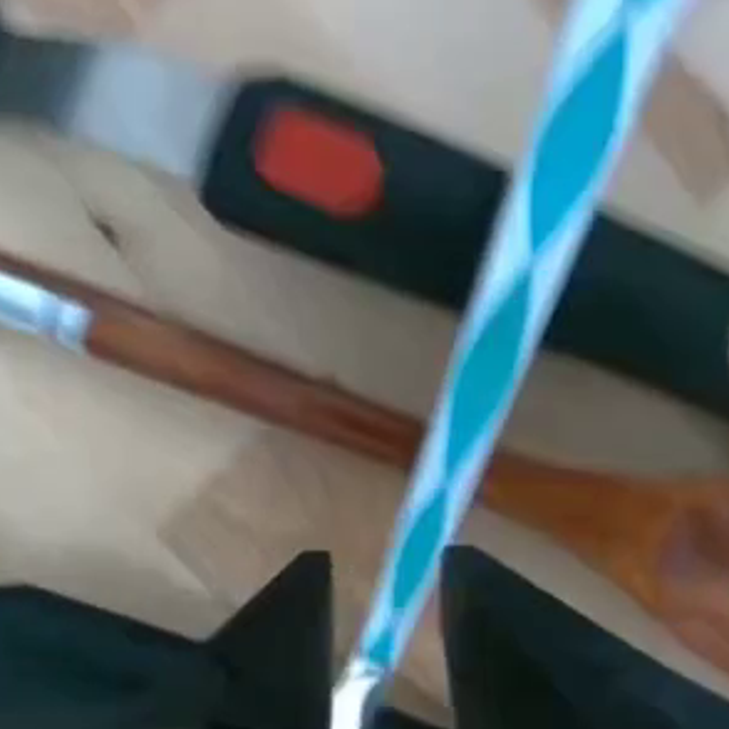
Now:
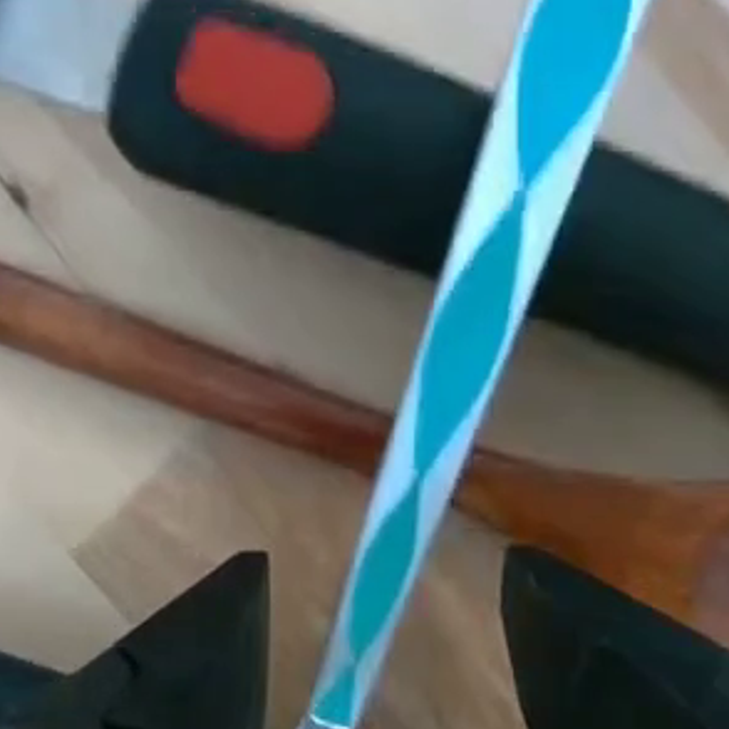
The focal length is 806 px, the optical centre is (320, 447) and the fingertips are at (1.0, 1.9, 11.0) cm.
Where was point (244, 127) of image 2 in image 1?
[311, 196]
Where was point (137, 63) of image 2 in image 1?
[226, 143]
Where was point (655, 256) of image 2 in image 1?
[636, 303]
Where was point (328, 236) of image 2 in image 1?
[372, 276]
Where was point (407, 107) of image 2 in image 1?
[439, 181]
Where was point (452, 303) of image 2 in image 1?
[476, 344]
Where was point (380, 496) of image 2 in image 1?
[416, 491]
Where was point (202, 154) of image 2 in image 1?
[277, 216]
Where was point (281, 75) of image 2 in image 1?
[341, 154]
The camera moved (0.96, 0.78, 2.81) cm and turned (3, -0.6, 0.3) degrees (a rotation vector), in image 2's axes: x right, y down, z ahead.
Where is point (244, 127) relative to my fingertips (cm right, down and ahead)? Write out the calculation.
Match in image 1: (311, 196)
Lens distortion: small
With the camera's turn undone = (311, 196) rotated by (-3, 0.6, -0.3) degrees = (318, 242)
Shift in y = 242 - 127 = 115 px
Pixels from centre = 242 - 447 = -205 px
Depth = (focal length · move down - pixels from centre · move ahead) / shift = (806 · 0.78 - (-205) · 2.81) / 115 = (628.68 - (-576.05)) / 115 = 1204.73 / 115 = 10.5 cm
Right of the camera = (x - centre x) · depth / focal length = (244 - 320) · 10.5 / 806 = -1.0 cm
Down from the camera = (y - centre y) · depth / focal length = (127 - 447) · 10.5 / 806 = -4.2 cm
Offset = (right, down, depth) - fingertips = (-1.0, -4.2, 10.5) - (1.0, 1.9, 11.0) = (-2.0, -6.1, -0.5) cm
Is that point where the fingertips would close? no
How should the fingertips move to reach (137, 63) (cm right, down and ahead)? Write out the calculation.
Match in image 1: (226, 143)
Lens distortion: small
With the camera's turn undone = (226, 143) rotated by (-3, 0.6, -0.3) degrees = (235, 191)
Shift in y = 191 - 63 = 128 px
Pixels from centre = 191 - 447 = -256 px
Depth = (focal length · move down - pixels from centre · move ahead) / shift = (806 · 0.78 - (-256) · 2.81) / 128 = (628.68 - (-719.36)) / 128 = 1348.04 / 128 = 10.5 cm
Right of the camera = (x - centre x) · depth / focal length = (137 - 320) · 10.5 / 806 = -2.4 cm
Down from the camera = (y - centre y) · depth / focal length = (63 - 447) · 10.5 / 806 = -5.0 cm
Offset = (right, down, depth) - fingertips = (-2.4, -5.0, 10.5) - (1.0, 1.9, 11.0) = (-3.4, -6.9, -0.5) cm
Is that point where the fingertips would close? no
